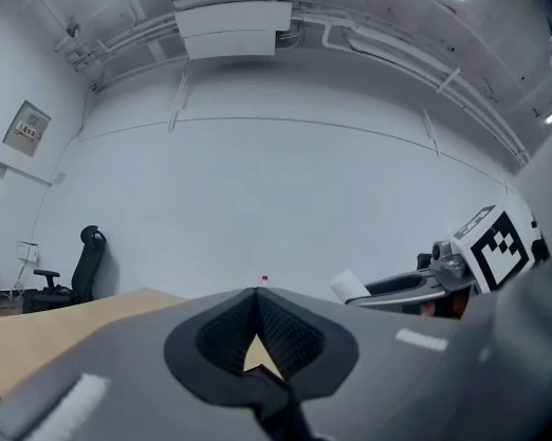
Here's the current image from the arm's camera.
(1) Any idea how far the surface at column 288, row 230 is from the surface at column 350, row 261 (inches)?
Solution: 18.5
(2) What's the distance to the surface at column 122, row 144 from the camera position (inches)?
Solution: 41.7
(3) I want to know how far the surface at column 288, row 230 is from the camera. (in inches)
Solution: 40.2
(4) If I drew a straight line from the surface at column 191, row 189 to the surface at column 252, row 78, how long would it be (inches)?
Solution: 53.3
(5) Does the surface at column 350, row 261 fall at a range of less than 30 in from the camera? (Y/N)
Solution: N
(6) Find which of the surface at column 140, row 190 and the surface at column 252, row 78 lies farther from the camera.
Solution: surface at column 252, row 78
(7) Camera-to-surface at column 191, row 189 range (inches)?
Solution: 40.5
